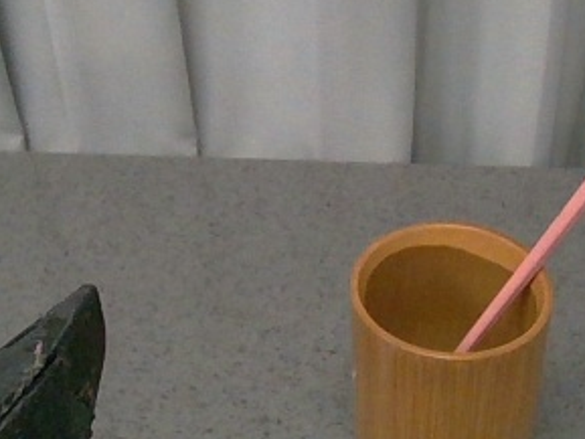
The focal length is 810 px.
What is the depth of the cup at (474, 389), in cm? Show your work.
True size: about 7.4 cm
Opposite edges: (357, 389), (539, 389)
Apparent size = 539 - 357 = 182 px
Depth = focal length * true size / apparent size = 810 * 7.4 / 182 = 32.9 cm
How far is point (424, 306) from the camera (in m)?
0.380
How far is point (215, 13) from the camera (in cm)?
60.9
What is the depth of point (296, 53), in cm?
60.4
